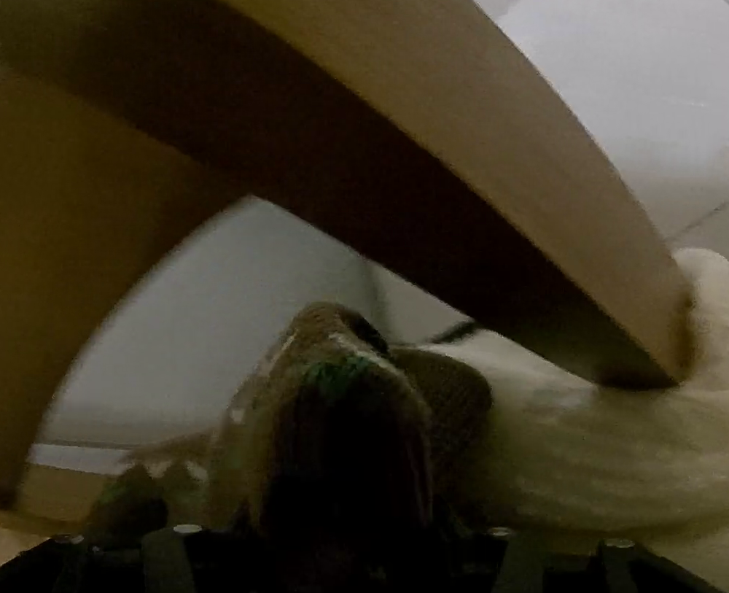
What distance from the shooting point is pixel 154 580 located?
7.1 cm

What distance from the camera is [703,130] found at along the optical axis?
425mm

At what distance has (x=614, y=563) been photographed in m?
0.07

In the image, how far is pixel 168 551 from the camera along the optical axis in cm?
8.2

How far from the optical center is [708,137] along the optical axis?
1.375 ft

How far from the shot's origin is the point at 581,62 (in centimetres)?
58.5

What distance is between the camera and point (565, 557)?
0.08 m

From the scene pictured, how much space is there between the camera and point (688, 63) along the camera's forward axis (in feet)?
1.47
